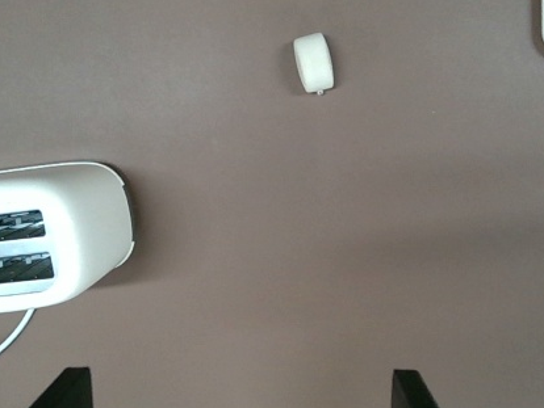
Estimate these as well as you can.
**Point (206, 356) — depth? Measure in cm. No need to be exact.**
66 cm.

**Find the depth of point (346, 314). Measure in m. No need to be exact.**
0.64 m.

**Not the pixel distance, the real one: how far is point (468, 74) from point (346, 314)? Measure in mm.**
325 mm.

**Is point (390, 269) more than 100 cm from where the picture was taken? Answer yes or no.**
No.

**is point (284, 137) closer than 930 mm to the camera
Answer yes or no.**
Yes.

